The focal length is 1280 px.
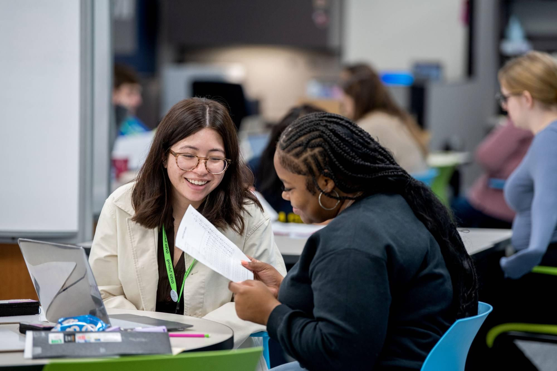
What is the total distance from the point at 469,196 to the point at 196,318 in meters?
5.80

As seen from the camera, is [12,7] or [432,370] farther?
[12,7]

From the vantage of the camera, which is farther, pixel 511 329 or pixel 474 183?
pixel 474 183

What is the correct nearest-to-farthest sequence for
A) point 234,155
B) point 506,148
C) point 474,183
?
1. point 234,155
2. point 506,148
3. point 474,183

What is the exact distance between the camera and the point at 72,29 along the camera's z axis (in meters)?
4.42

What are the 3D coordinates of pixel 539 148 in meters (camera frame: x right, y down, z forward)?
(0.96, -0.14, 4.70)

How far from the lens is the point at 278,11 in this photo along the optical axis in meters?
15.7

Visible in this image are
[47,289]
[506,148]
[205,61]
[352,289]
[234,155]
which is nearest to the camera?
[352,289]

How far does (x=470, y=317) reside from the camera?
8.45 feet

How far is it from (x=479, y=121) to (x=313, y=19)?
3108 millimetres

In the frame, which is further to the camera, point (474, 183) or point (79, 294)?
point (474, 183)

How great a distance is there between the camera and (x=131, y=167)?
810 cm

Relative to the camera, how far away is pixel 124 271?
3488mm

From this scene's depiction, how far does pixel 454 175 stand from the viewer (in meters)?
13.1

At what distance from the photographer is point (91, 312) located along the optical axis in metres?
2.72

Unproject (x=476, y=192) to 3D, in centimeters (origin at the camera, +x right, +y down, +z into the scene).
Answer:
(129, 4, 834)

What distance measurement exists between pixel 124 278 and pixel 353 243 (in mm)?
1243

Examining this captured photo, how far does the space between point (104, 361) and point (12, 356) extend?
0.32m

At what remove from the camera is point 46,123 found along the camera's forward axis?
445cm

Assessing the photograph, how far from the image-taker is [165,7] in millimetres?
15945

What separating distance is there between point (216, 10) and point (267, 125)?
3395mm

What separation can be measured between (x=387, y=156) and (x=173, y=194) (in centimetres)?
104

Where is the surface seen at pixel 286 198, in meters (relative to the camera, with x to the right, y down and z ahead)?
(0.02, 0.03, 2.82)
